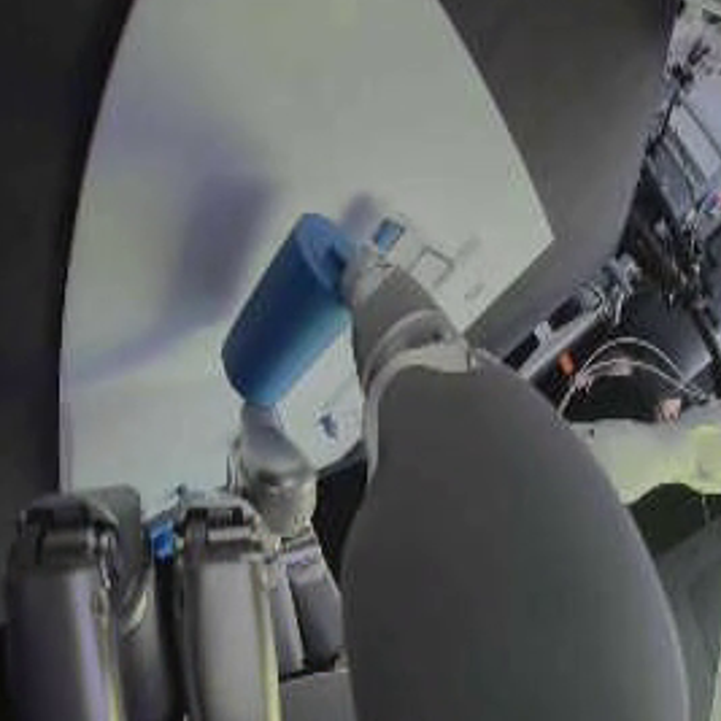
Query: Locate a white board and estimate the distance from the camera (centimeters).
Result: <271, 109>, 10.6 centimeters
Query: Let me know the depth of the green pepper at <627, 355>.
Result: I'd need a view that shows the green pepper, and this one doesn't.
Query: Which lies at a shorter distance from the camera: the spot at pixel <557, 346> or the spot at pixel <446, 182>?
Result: The spot at pixel <446, 182>
